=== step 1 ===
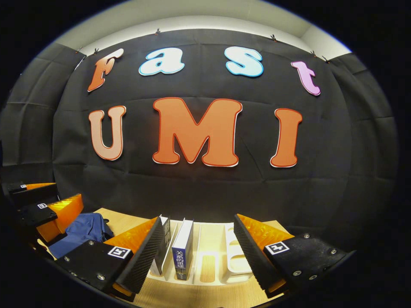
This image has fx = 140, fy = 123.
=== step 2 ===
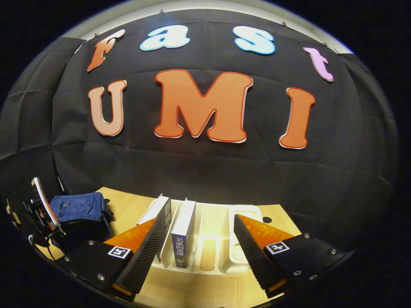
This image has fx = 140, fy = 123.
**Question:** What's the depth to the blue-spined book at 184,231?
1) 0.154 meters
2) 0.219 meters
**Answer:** 2

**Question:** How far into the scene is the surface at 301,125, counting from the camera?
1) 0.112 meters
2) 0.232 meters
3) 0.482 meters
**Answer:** 3

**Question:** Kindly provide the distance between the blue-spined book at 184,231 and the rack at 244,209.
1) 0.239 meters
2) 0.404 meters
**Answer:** 1

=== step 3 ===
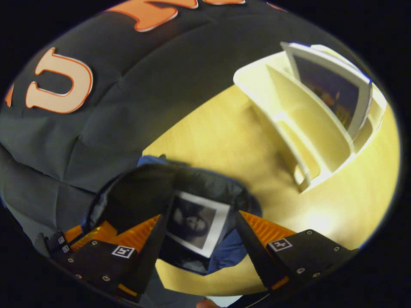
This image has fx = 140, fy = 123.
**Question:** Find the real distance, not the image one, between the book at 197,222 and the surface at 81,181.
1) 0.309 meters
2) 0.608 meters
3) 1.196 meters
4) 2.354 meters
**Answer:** 2

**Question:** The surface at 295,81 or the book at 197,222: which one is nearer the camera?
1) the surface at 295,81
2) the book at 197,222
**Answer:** 1

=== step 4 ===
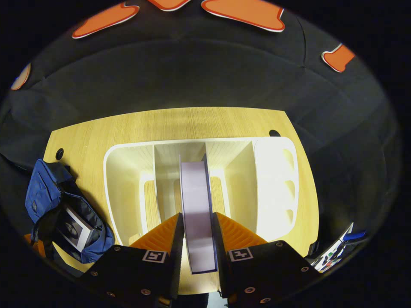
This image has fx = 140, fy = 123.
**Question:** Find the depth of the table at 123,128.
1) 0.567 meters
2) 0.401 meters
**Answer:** 2

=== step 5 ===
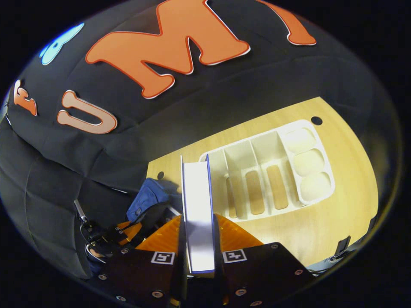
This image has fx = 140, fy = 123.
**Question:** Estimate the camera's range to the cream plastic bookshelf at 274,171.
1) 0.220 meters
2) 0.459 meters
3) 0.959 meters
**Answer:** 2

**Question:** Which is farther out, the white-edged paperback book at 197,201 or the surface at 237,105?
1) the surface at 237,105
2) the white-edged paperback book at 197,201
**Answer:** 1

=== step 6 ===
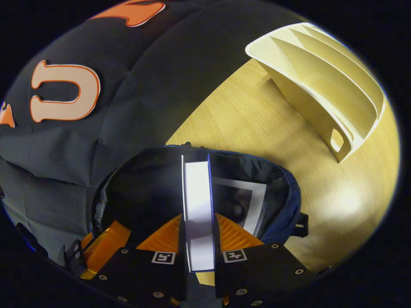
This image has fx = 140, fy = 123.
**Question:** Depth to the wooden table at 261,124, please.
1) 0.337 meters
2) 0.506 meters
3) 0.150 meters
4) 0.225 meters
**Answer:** 1

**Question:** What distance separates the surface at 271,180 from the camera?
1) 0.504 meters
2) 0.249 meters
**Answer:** 2

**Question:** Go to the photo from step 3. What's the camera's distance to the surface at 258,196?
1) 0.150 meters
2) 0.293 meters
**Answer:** 2

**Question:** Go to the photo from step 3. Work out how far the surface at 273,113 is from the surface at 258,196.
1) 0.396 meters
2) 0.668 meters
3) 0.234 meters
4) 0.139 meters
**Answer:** 3

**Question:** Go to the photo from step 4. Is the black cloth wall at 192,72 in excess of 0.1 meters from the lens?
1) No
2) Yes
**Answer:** 2

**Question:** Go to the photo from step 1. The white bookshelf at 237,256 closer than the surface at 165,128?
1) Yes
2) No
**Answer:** 1

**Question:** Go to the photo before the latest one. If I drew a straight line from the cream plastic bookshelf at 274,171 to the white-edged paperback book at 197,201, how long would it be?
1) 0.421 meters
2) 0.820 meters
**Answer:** 1

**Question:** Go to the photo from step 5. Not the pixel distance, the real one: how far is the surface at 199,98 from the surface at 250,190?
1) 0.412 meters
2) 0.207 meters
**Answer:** 1

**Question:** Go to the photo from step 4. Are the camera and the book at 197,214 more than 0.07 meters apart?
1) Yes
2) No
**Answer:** 1

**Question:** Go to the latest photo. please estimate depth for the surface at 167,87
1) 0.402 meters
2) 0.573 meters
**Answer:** 1

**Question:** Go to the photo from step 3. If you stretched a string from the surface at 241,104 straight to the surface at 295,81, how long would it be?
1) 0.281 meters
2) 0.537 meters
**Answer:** 1

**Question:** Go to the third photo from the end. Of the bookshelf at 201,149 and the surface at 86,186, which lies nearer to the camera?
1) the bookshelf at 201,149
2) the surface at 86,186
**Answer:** 1

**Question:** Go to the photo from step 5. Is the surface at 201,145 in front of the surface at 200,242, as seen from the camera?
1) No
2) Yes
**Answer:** 1

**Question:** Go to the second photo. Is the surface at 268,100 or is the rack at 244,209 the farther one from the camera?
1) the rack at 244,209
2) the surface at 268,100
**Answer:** 2

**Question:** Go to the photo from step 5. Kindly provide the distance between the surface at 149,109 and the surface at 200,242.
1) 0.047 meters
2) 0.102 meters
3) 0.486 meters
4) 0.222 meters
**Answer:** 3

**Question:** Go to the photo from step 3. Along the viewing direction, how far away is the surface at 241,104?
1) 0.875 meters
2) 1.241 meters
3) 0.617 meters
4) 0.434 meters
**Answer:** 4

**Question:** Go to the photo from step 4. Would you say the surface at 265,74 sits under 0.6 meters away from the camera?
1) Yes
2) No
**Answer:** 1

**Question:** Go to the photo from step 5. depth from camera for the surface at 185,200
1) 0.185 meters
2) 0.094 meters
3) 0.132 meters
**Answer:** 3

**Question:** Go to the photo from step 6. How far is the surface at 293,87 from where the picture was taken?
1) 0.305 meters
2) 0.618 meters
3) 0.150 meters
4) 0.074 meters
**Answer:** 3

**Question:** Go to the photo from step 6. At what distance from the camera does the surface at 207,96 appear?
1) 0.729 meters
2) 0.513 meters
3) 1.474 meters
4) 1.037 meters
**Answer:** 2

